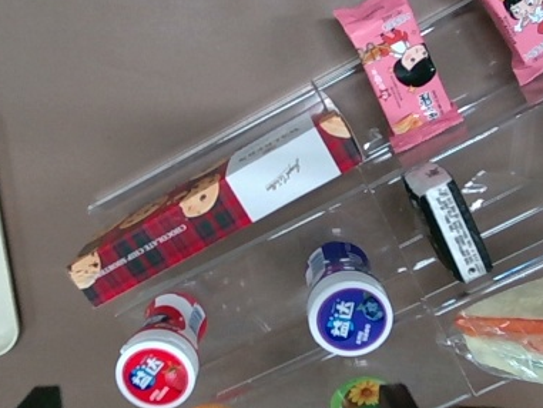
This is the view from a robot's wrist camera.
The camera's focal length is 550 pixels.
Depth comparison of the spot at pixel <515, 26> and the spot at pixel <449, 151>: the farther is the spot at pixel <449, 151>.
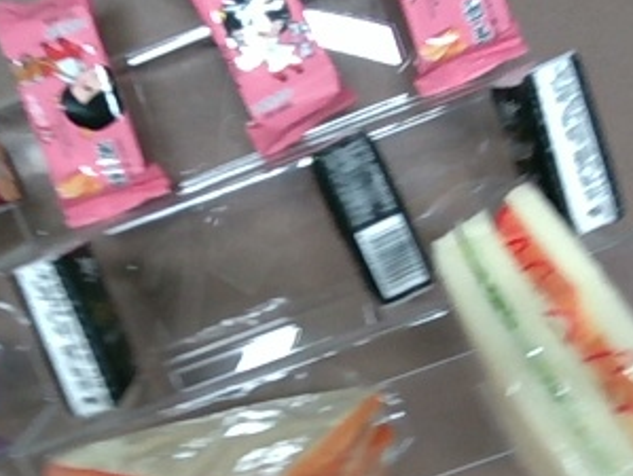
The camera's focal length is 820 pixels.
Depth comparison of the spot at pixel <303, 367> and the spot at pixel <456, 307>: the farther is the spot at pixel <303, 367>.
